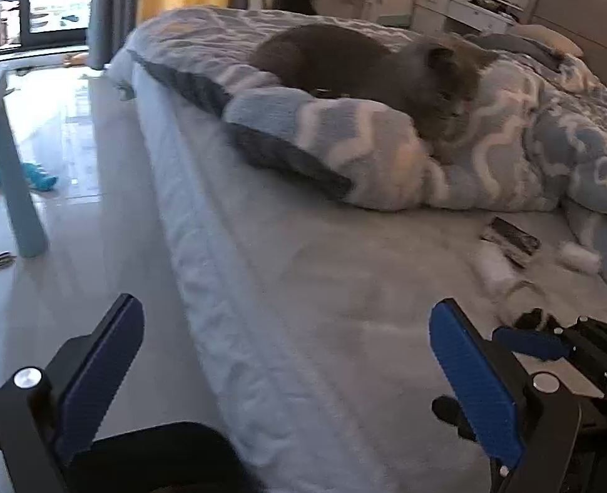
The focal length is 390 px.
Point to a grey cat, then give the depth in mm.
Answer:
(369, 71), 455 mm

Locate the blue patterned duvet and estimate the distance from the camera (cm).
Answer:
(569, 149), 46.5 cm

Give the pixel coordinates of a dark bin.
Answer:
(194,462)

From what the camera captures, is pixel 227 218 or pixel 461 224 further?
pixel 461 224

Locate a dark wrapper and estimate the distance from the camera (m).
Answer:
[513, 237], 0.419 m

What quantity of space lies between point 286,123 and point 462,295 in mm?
232

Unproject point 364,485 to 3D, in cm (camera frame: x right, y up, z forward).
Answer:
(4.3, -16.6, 22.6)

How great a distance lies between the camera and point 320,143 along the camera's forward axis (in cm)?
34.0

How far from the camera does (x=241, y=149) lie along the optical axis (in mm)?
415

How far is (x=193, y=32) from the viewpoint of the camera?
702mm

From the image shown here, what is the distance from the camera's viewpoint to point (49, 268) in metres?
0.751

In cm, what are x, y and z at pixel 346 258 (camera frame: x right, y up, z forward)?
(3.9, -1.1, 34.6)

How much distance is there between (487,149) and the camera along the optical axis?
44.2cm

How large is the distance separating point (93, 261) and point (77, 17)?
1.699 metres

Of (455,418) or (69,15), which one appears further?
(69,15)

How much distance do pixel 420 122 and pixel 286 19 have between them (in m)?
0.717

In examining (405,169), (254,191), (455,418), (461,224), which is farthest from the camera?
(461,224)

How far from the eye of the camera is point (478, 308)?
0.328 m

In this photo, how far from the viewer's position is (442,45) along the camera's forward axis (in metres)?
0.371

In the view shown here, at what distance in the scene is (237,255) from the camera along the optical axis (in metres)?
0.365

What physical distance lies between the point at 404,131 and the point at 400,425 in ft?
0.901
